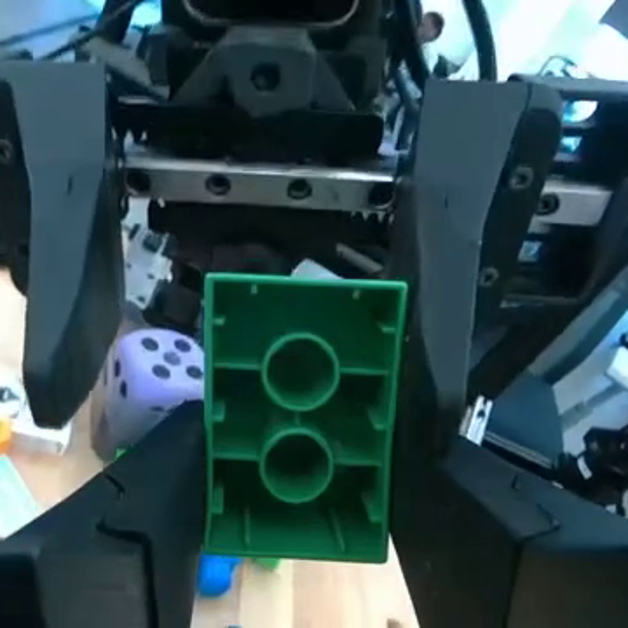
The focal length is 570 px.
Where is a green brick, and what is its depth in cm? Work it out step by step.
Position in the image: (302, 419)
Edge pixels: (294, 557), (306, 280)
Span in the image = sqrt((306 - 294)^2 + (557 - 280)^2) = 277 px
Actual span: about 4.6 cm
Distance = focal length * actual span / span in the image = 570 * 4.6 / 277 = 9.5 cm
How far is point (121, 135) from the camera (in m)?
0.144
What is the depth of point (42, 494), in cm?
43.0
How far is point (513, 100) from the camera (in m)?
0.120
